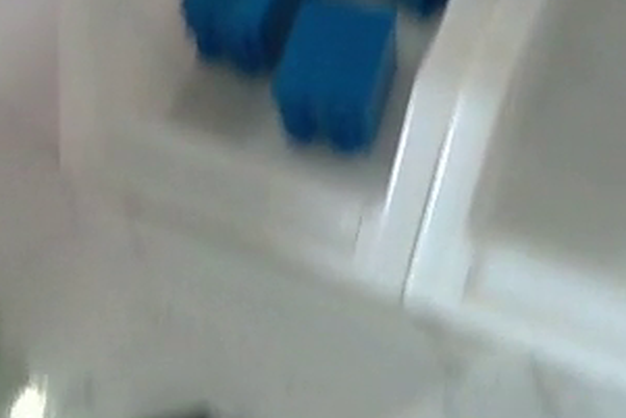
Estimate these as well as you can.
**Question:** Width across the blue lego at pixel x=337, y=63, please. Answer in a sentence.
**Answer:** Edge to edge, the blue lego at pixel x=337, y=63 spans 1.4 inches.

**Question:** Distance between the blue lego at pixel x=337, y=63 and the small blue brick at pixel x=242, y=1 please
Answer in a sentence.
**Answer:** As the crow flies, the blue lego at pixel x=337, y=63 to the small blue brick at pixel x=242, y=1 is 1.7 inches.

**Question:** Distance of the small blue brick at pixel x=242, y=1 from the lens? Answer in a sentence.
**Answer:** The camera is separated from the small blue brick at pixel x=242, y=1 by 11.2 inches.

